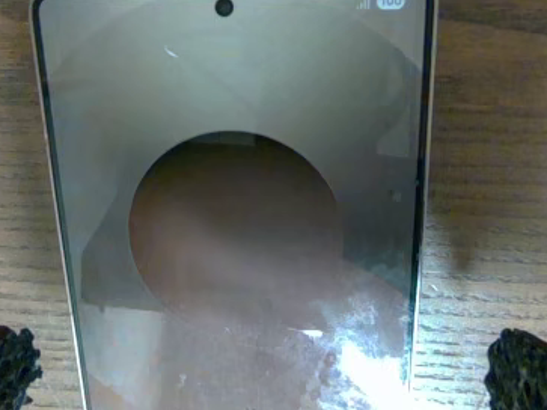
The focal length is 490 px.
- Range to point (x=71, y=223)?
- 11.3 centimeters
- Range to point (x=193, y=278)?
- 11.6 centimeters
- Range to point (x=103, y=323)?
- 12.0 centimeters
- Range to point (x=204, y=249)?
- 11.4 centimeters
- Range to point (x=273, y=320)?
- 11.9 centimeters
